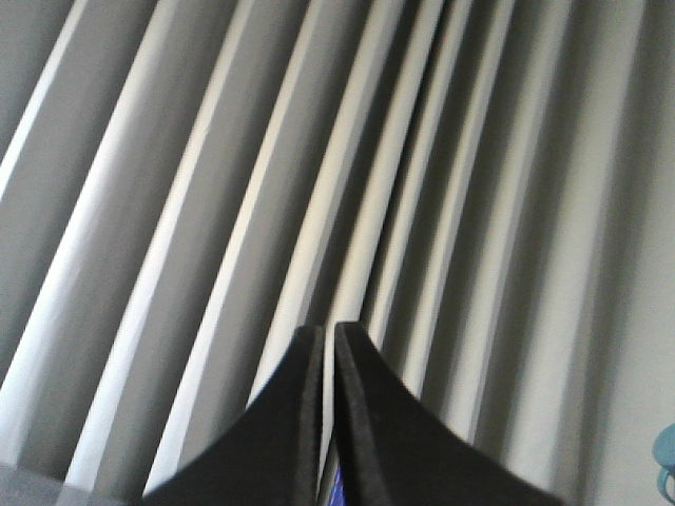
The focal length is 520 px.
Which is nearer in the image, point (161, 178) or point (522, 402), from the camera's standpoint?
point (522, 402)

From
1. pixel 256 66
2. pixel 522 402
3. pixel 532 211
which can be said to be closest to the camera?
pixel 522 402

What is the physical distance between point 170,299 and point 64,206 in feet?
0.87

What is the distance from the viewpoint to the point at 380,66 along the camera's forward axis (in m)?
0.93

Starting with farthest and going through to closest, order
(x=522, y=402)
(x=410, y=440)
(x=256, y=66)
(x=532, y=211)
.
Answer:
(x=256, y=66), (x=532, y=211), (x=522, y=402), (x=410, y=440)

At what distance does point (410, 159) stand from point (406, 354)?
32.4 cm

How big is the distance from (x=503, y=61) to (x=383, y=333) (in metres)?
0.52

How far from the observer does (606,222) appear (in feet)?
2.82

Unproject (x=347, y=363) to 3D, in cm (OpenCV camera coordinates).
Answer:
(0.2, 2.5, 9.6)

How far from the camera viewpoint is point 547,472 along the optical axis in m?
0.75

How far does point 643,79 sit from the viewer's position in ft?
3.02

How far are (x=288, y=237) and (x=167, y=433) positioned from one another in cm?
35.8

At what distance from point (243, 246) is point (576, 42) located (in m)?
0.69

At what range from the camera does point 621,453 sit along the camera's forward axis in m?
0.79

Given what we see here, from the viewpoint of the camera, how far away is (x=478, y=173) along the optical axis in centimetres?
89.4

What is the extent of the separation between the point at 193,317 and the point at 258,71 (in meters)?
0.46

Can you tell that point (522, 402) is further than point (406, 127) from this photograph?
No

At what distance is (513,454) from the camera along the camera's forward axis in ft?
2.57

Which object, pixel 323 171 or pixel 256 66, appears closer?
pixel 323 171

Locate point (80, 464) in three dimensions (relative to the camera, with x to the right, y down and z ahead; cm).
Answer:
(-38.2, 34.9, 77.4)

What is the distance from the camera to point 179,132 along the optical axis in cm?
96.0

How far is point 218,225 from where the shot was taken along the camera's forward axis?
896 millimetres

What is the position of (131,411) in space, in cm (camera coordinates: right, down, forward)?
(-31.5, 27.7, 79.3)
